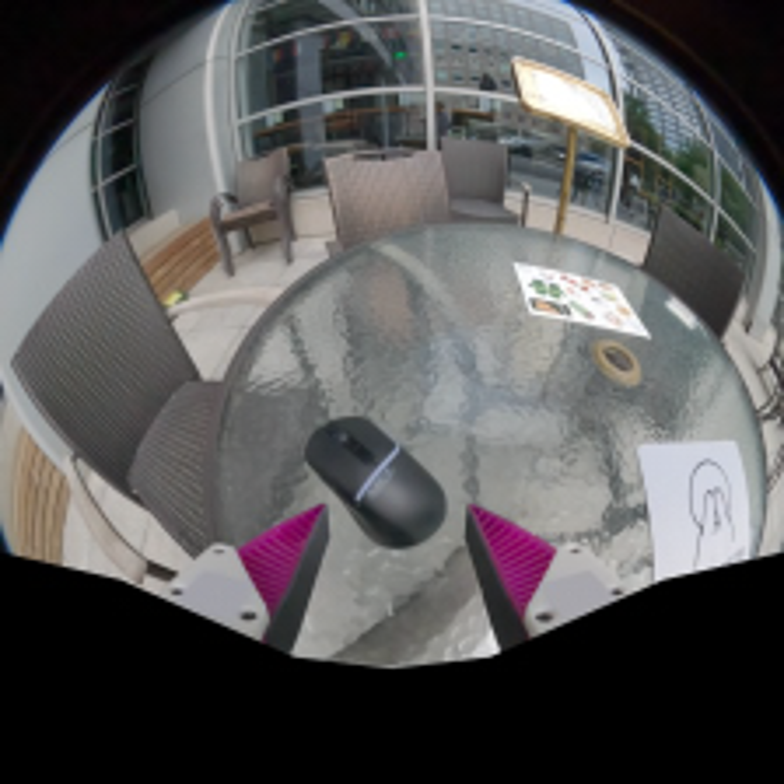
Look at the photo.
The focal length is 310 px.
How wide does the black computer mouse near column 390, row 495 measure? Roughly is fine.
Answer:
2 inches
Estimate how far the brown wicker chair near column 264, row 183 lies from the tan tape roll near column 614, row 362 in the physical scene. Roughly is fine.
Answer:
111 inches
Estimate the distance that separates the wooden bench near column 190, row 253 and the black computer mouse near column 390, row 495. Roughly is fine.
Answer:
113 inches
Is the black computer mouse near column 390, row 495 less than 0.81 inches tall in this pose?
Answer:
No
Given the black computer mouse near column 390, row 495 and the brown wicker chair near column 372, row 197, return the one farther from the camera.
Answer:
The brown wicker chair
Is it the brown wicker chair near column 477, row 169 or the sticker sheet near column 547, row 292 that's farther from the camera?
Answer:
The brown wicker chair
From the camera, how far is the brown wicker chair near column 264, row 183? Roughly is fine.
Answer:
79 inches
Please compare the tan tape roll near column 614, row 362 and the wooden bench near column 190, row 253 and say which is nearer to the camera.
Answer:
The tan tape roll
